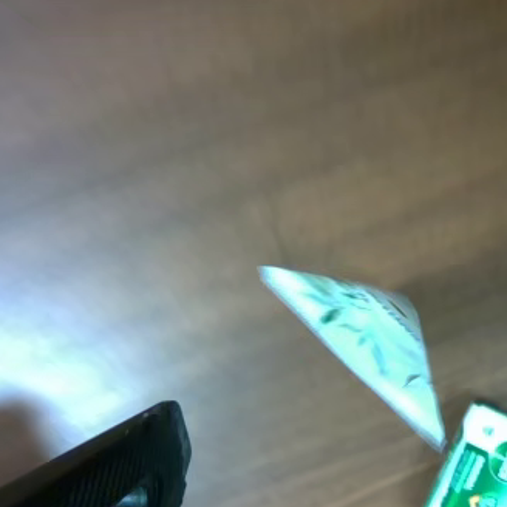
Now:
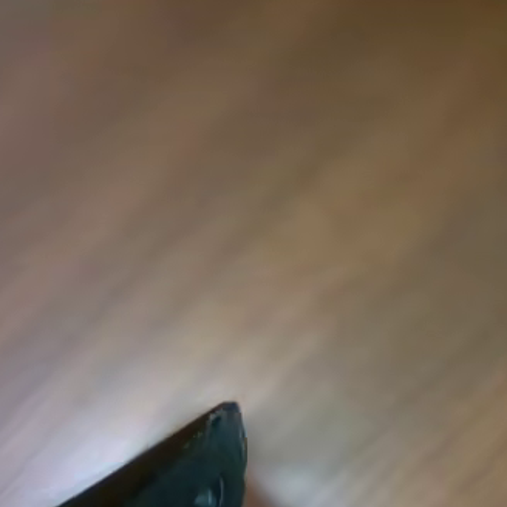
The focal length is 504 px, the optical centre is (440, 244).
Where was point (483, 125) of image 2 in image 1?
[473, 218]
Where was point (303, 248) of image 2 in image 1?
[228, 270]
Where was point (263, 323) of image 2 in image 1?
[148, 336]
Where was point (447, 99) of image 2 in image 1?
[447, 174]
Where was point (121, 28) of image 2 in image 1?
out of view
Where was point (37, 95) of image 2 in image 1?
out of view
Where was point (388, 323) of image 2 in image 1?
[288, 391]
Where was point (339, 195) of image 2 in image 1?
[290, 228]
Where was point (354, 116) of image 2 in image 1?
[342, 149]
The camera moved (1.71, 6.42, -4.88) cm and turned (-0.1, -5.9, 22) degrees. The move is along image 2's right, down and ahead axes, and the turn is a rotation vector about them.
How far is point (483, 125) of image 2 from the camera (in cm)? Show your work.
Match in image 1: (473, 218)
Lens distortion: small
Corrected for the turn = (473, 218) rotated by (0.1, 5.9, -22) degrees = (512, 196)
Shift in y = 196 − 125 = 71 px
Pixels from centre = 196 − 244 = -48 px
Depth = (focal length × move down − pixels from centre × move ahead) / shift = (504 × 6.42 − (-48) × (-4.88)) / 71 = (3235.68 − 234.24) / 71 = 3001.44 / 71 = 42.3 cm
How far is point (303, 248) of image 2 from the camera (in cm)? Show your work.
Match in image 1: (228, 270)
Lens distortion: small
Corrected for the turn = (228, 270) rotated by (0.1, 5.9, -22) degrees = (309, 333)
Shift in y = 333 − 248 = 85 px
Pixels from centre = 333 − 244 = 89 px
Depth = (focal length × move down − pixels from centre × move ahead) / shift = (504 × 6.42 − 89 × (-4.88)) / 85 = (3235.68 − (-434.32)) / 85 = 3670 / 85 = 43.2 cm
